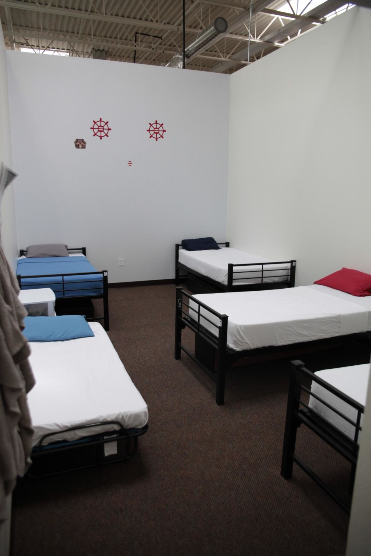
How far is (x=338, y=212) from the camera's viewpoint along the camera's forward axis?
433cm

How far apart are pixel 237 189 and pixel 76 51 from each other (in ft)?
16.4

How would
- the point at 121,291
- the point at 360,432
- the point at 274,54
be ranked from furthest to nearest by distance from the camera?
1. the point at 121,291
2. the point at 274,54
3. the point at 360,432

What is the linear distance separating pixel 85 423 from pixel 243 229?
15.9 ft

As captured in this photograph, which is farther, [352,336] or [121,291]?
[121,291]

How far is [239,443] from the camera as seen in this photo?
98.3 inches

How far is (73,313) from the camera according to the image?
4551 millimetres

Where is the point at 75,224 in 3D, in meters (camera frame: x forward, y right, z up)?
(6.05, -1.75, 0.85)

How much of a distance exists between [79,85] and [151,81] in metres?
1.13

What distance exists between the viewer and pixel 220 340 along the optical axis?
9.50 ft

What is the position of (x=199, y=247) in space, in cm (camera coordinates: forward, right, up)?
(643, 24, 51)

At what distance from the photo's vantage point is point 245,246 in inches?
248

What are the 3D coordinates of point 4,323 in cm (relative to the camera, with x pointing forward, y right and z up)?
(123, -59, -15)

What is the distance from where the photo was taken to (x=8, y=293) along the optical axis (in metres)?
1.42

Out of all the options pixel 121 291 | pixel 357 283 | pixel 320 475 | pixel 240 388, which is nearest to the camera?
pixel 320 475

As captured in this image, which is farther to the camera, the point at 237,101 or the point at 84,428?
the point at 237,101

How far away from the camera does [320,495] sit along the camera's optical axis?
81.9 inches

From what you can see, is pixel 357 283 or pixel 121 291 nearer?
pixel 357 283

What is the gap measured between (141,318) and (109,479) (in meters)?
2.85

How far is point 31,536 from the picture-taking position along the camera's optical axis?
1.78 m

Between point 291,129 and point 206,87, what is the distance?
2.12m

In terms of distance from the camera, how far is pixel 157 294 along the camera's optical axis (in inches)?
240

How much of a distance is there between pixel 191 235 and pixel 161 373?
369cm
